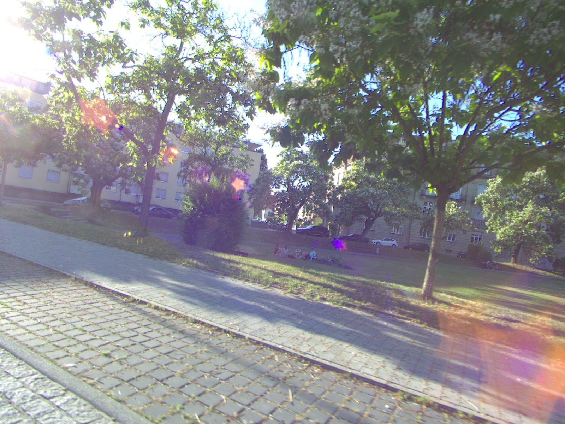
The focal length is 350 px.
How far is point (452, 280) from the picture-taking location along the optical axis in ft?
75.2

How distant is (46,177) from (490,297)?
5264cm

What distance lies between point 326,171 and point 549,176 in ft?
12.9

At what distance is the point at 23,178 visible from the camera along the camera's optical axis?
45181mm

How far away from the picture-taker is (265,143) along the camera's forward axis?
5932 mm

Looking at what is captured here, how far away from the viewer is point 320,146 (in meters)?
7.10

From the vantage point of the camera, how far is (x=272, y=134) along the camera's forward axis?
19.1ft

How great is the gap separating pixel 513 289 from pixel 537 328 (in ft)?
65.6

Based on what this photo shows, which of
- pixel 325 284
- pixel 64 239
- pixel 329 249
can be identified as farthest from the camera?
pixel 329 249

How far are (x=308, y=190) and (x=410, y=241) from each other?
31.9 m

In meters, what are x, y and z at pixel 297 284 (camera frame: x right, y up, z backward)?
(0.31, -1.48, -7.38)

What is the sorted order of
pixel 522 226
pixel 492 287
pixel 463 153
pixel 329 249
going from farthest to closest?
1. pixel 522 226
2. pixel 329 249
3. pixel 492 287
4. pixel 463 153

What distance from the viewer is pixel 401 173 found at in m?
7.12

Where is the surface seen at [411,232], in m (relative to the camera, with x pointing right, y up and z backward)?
(23.29, -3.56, -63.41)

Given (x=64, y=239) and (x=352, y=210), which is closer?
(x=64, y=239)

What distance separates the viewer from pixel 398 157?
22.8 ft

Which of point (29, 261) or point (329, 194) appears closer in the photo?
point (29, 261)

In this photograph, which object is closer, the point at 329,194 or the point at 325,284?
the point at 325,284

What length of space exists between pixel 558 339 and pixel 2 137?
20.3 metres

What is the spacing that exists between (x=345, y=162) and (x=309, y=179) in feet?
95.1

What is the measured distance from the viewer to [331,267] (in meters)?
20.6

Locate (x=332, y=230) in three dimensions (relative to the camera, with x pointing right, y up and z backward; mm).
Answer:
(8771, -3238, -61589)

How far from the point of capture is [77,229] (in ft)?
39.7
